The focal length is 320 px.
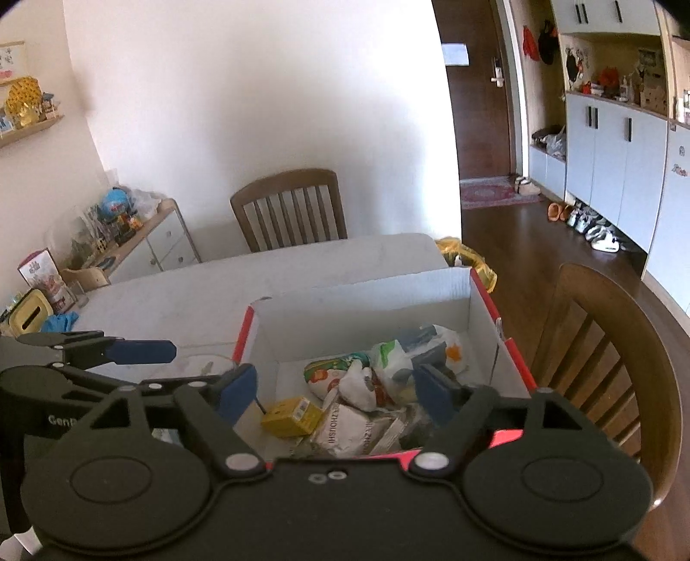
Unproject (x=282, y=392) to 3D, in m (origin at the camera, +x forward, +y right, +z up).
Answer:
(0.408, -0.074, -0.128)

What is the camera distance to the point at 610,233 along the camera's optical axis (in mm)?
1541

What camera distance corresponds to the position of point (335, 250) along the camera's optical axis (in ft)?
2.238

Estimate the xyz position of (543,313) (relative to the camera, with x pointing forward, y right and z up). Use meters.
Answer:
(1.385, 1.033, -0.094)

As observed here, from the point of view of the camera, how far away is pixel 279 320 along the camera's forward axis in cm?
40.7

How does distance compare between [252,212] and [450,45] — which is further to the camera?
[450,45]

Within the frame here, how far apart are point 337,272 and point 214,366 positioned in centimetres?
28.5

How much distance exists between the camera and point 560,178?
2014 mm

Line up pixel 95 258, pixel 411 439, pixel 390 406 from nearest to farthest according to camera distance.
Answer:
pixel 411 439
pixel 390 406
pixel 95 258

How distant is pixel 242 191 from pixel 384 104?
2.203 ft

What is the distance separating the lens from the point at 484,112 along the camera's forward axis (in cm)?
237.1

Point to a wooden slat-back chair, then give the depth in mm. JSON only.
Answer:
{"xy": [293, 207], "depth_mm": 1323}

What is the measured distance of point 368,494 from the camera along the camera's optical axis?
4.9 cm

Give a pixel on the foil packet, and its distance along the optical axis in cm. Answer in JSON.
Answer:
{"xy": [354, 432], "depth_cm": 28.5}

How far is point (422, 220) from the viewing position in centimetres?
141.1

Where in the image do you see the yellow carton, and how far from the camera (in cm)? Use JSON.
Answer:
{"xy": [291, 417], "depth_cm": 29.8}

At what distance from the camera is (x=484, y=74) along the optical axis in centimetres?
214.6

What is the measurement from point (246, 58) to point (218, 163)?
47.6 centimetres

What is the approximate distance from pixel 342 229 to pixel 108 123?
1.268m

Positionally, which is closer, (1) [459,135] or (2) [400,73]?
(2) [400,73]
